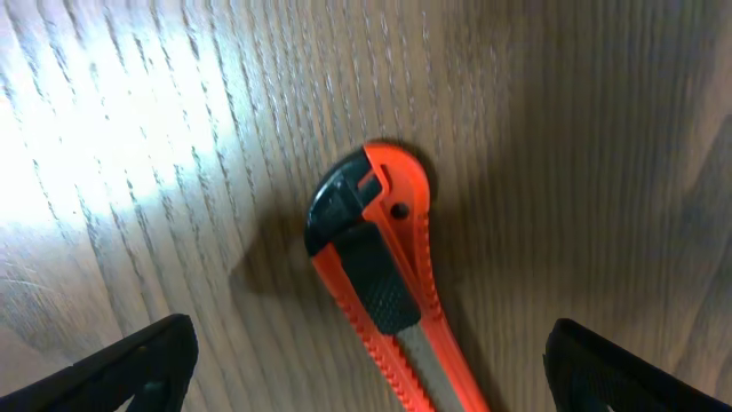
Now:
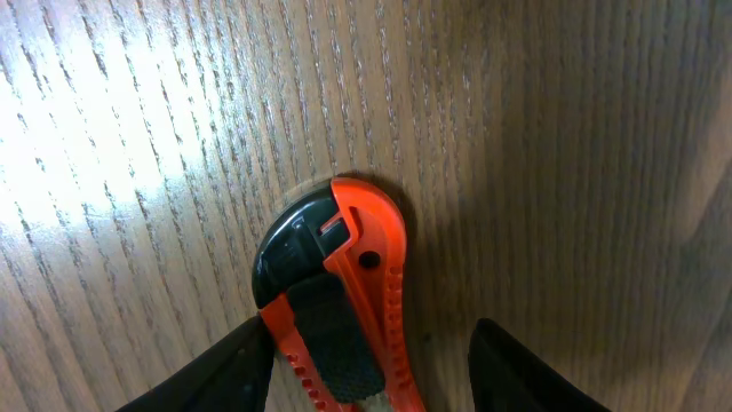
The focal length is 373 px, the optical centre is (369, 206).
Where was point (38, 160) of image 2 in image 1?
[142, 130]
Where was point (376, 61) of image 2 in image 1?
[418, 38]
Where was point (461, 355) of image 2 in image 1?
[489, 296]
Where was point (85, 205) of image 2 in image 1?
[176, 165]
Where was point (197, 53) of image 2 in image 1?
[271, 35]
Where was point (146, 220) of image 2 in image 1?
[226, 178]
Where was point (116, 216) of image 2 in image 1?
[201, 175]
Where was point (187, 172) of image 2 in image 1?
[259, 134]
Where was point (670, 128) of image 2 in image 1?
[671, 90]
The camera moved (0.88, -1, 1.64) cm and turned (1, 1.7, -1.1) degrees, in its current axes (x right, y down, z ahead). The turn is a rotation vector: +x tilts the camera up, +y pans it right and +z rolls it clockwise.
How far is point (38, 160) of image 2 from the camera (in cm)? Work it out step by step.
Match in image 1: (142, 130)
Lens distortion: small
Corrected for the turn = (142, 130) rotated by (-1, -1.7, 1.1) degrees = (129, 131)
Shift in x = 129 - 38 = 91 px
Pixels from centre = 129 - 369 = -240 px
Depth = (focal length * move right - pixels from centre * move ahead) / shift = (373 * 0.88 - (-240) * 1.64) / 91 = (328.24 - (-393.6)) / 91 = 721.84 / 91 = 7.9 cm
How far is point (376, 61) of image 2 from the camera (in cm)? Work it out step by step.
Match in image 1: (418, 38)
Lens distortion: small
Corrected for the turn = (418, 38) rotated by (-1, -1.7, 1.1) degrees = (410, 47)
Shift in x = 410 - 376 = 34 px
Pixels from centre = 410 - 369 = 41 px
Depth = (focal length * move right - pixels from centre * move ahead) / shift = (373 * 0.88 - 41 * 1.64) / 34 = (328.24 - 67.24) / 34 = 261 / 34 = 7.7 cm
